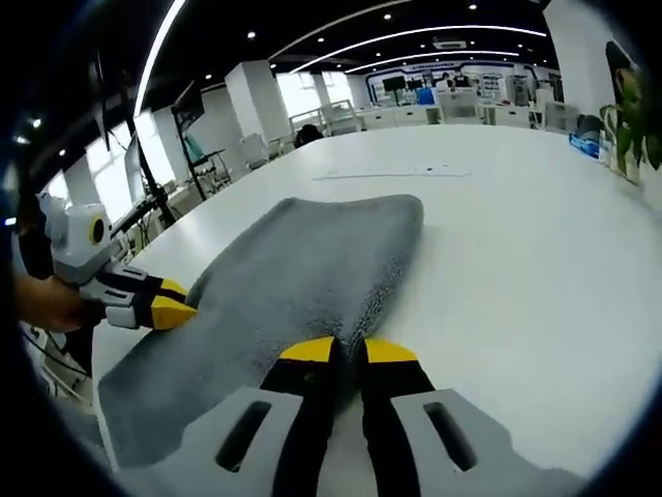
- sensor-to-surface at (174, 188) distance: 217.4 cm
- the surface at (400, 220) camera depth: 17.2 cm
- straight-line distance the surface at (174, 188) to the surface at (437, 263): 311.9 cm
- 3D dist the surface at (327, 150) to the surface at (517, 210): 61.5 cm
- farthest of the surface at (327, 150) and the surface at (517, 210): The surface at (327, 150)
- Euclidean the surface at (400, 220)–the surface at (348, 372): 12.0 cm
- depth to the surface at (437, 263): 15.8 cm
- viewer distance to the surface at (348, 372): 9.7 cm
